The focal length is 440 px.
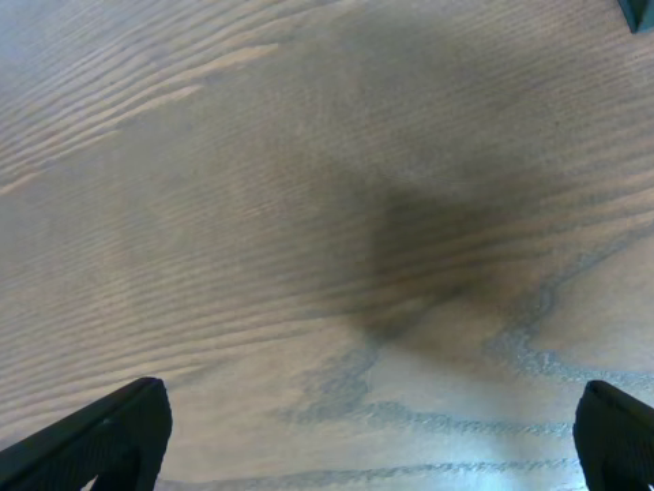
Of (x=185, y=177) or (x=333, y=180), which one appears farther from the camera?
(x=185, y=177)

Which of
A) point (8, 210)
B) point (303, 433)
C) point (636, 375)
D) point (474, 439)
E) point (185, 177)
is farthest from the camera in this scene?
point (8, 210)

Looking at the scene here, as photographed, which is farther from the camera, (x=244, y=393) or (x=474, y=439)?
(x=244, y=393)

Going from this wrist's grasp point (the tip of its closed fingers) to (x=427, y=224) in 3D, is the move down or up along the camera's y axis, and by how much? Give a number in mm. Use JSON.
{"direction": "up", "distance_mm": 45}

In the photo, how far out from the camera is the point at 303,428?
23.6 cm

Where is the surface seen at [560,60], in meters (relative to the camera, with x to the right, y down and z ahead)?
(0.118, -0.093, 0.212)

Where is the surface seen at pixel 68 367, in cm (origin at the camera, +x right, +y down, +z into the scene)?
(-17.1, 8.1, 30.9)

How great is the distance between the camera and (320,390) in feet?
0.770

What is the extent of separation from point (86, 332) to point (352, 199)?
20.2 centimetres

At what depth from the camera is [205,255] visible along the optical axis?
28.0cm

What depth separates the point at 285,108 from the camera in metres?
0.275

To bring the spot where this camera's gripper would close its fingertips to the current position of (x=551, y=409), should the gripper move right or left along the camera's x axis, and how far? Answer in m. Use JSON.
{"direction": "right", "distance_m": 0.093}

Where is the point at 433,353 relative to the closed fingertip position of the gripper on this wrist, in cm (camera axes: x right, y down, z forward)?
(4.5, 2.0, 12.0)

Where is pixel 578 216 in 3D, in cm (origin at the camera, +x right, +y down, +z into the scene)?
(11.8, -1.4, 19.8)

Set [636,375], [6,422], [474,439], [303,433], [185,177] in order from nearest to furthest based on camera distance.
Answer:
[636,375]
[474,439]
[303,433]
[185,177]
[6,422]

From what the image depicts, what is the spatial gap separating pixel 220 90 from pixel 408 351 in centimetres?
20.7

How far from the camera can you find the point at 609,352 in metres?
0.184

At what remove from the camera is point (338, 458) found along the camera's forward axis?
22.5 cm

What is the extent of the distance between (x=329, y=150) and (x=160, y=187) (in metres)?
0.123

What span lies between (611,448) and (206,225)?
24.8cm

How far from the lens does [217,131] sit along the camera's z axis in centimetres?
29.4

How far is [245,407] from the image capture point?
251mm

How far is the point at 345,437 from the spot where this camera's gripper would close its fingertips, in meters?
0.146

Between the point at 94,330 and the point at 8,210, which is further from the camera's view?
the point at 8,210

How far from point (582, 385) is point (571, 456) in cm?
3.1

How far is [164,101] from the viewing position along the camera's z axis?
1.042 ft

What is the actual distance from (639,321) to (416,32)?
0.623 ft
